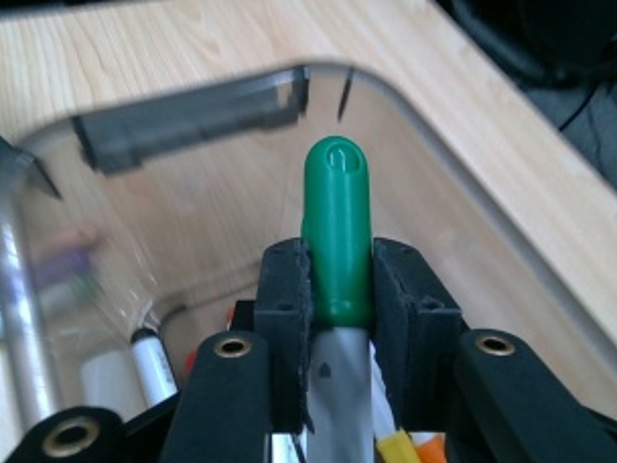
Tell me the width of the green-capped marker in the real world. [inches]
0.7 inches
